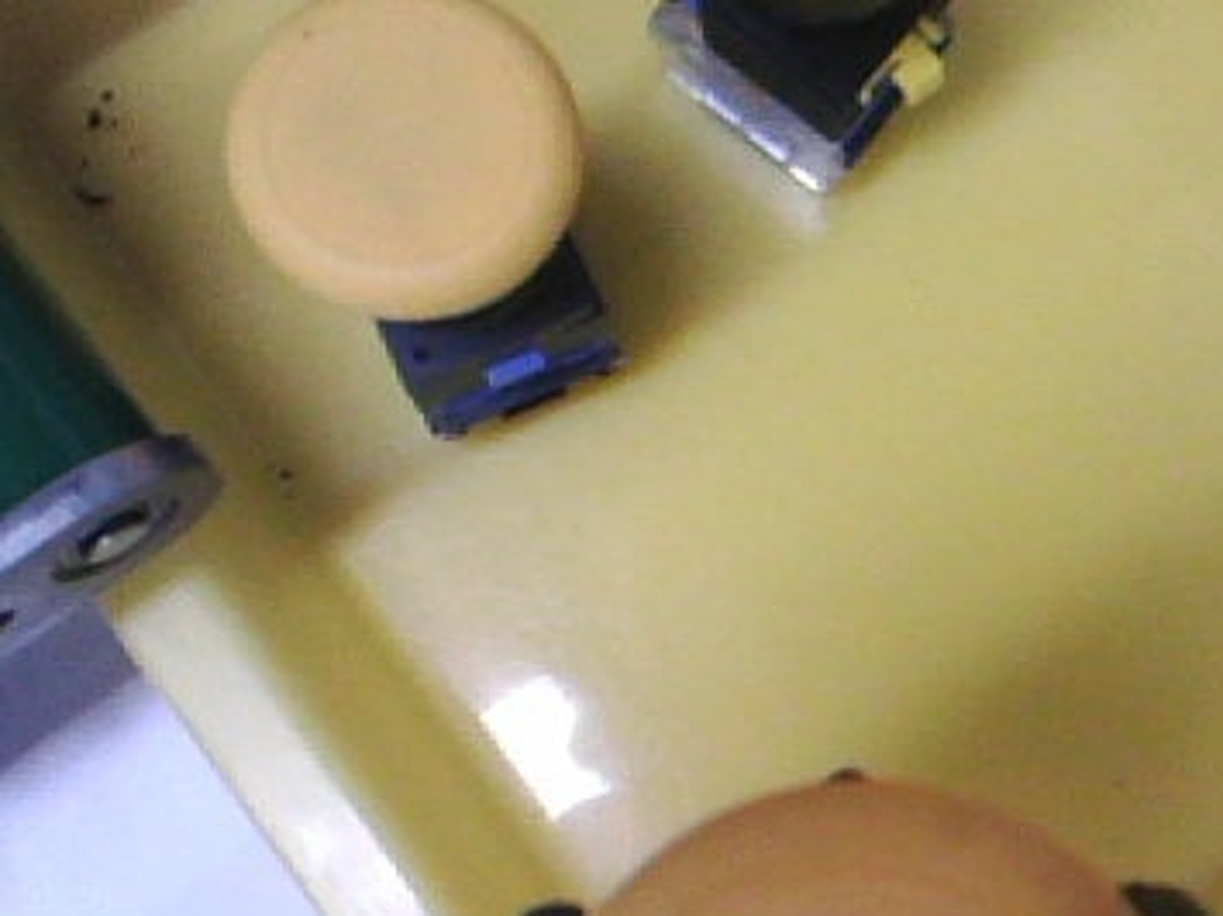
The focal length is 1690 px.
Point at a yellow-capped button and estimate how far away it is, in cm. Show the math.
Location: (408, 156)
Edges: (249, 71), (566, 229)
Size in the image = sqrt((566 - 249)^2 + (229 - 71)^2) = 354 px
Physical size: about 3.7 cm
Depth = focal length * physical size / size in the image = 1690 * 3.7 / 354 = 17.7 cm
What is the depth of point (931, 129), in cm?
26.9
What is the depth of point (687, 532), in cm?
25.7
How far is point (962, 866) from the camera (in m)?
0.094
